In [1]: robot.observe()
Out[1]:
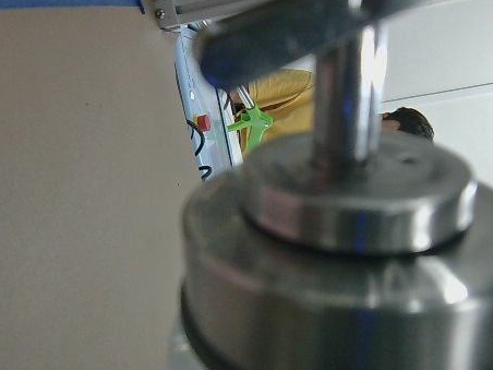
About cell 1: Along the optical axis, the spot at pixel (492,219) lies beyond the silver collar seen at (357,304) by 6.4cm.
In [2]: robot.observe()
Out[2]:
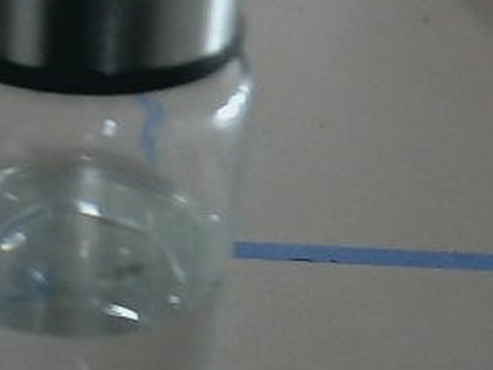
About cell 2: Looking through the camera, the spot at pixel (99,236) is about 13.7cm away.
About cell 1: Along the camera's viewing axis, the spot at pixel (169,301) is 47.5cm out.
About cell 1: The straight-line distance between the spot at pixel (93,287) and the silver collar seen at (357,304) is 23.6cm.
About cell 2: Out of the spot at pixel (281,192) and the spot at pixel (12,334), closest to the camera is the spot at pixel (12,334).
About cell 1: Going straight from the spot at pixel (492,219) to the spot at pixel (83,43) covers 31.5cm.
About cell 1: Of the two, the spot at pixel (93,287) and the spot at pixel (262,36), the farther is the spot at pixel (93,287).
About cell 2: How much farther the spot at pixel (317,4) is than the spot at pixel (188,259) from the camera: 41.7cm.
